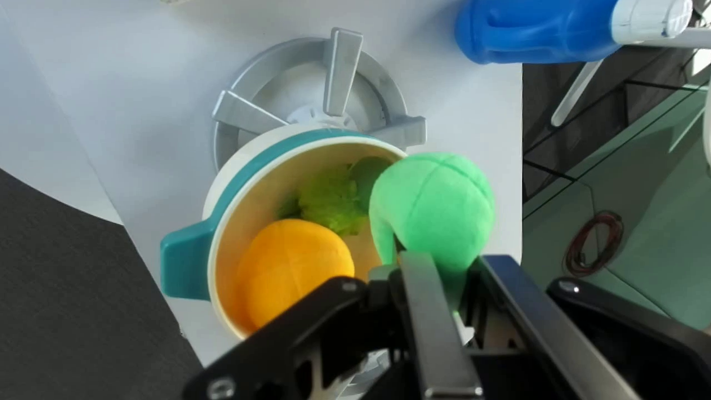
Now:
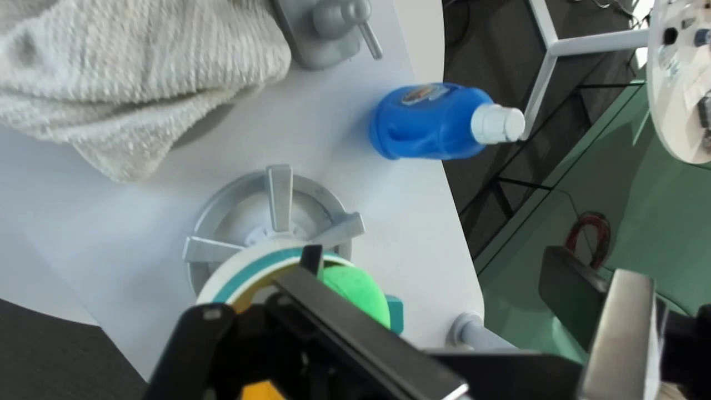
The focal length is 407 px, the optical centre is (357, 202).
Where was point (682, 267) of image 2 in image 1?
[685, 284]
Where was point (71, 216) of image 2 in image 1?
[84, 29]
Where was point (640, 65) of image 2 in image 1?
[694, 72]
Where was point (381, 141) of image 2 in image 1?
[474, 32]
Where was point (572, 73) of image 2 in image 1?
[623, 66]
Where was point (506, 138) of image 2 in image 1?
[662, 34]
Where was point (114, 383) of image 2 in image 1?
[101, 282]
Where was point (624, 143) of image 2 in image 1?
[659, 148]
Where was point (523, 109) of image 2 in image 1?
[564, 92]
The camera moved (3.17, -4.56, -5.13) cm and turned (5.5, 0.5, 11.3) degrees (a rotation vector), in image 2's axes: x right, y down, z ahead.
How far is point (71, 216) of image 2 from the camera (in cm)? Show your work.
Same point in image 1: (84, 29)
Lens distortion: small
With the camera's turn undone = (84, 29) rotated by (-5.5, -0.5, -11.3) degrees = (63, 127)
Shift in y = 127 - 216 = -89 px
Pixels from centre = 127 - 202 = -75 px
Depth = (focal length * move down - pixels from centre * move ahead) / shift = (407 * (-4.56) - (-75) * (-5.13)) / (-89) = (-1855.92 - 384.75) / (-89) = -2240.67 / (-89) = 25.2 cm
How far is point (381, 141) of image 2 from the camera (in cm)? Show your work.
Same point in image 1: (474, 32)
Lens distortion: small
With the camera's turn undone = (474, 32) rotated by (-5.5, -0.5, -11.3) degrees = (436, 58)
Shift in y = 58 - 141 = -83 px
Pixels from centre = 58 - 202 = -144 px
Depth = (focal length * move down - pixels from centre * move ahead) / shift = (407 * (-4.56) - (-144) * (-5.13)) / (-83) = (-1855.92 - 738.72) / (-83) = -2594.64 / (-83) = 31.3 cm
